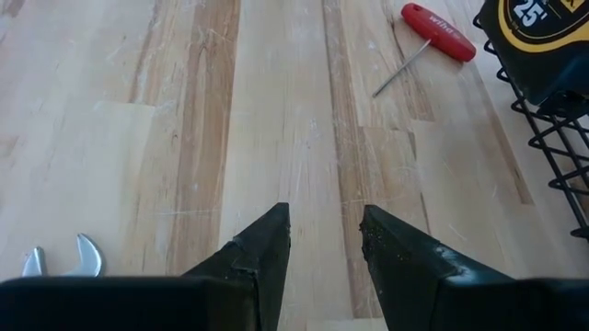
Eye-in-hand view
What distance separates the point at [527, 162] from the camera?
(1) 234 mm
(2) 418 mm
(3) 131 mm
1
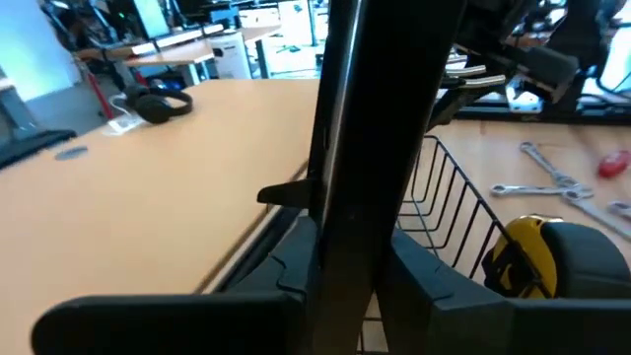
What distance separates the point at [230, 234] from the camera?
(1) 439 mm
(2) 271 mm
1
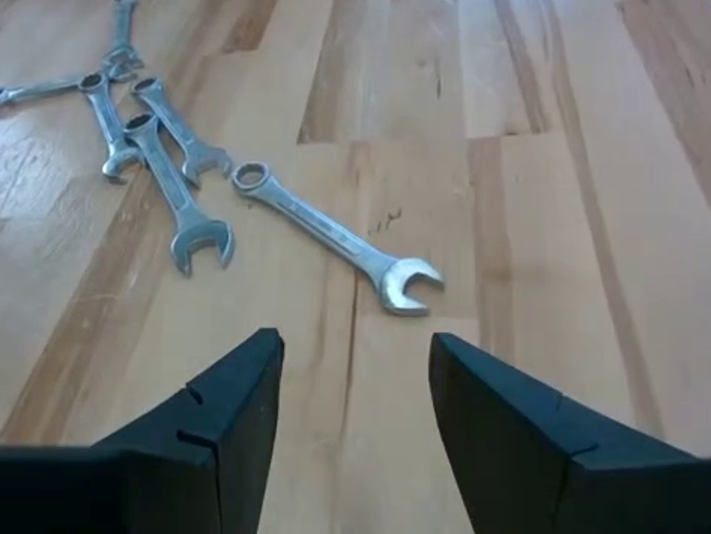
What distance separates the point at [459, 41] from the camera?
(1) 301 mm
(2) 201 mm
1
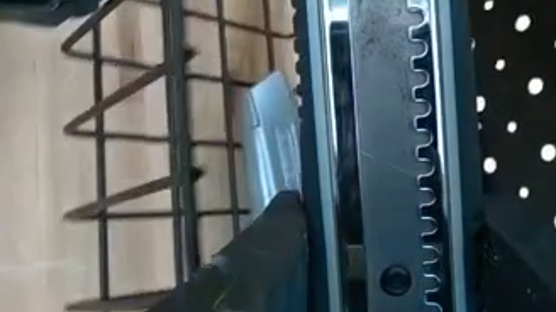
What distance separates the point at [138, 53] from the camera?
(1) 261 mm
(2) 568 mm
1
